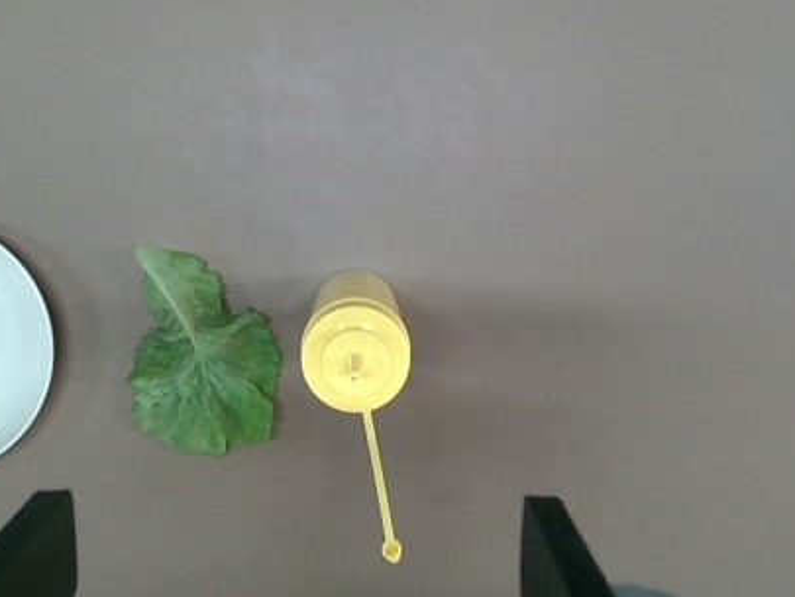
> After a 24 cm push forward along its pointing axis, is the end effector still shy of the lettuce leaf? Answer in JSON.
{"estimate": true}
> Sideways adjustment for the lettuce leaf? Answer in cm. Answer in JSON. Use signs: + is left.
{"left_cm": 9.9}
> fingertips to the yellow squeeze bottle, forward component along the gripper's pointing direction only? Answer in cm. Answer in JSON.
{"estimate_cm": 24.6}
> Which way should the end effector shift to line up with the yellow squeeze bottle, left or right? Answer in JSON.
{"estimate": "right"}
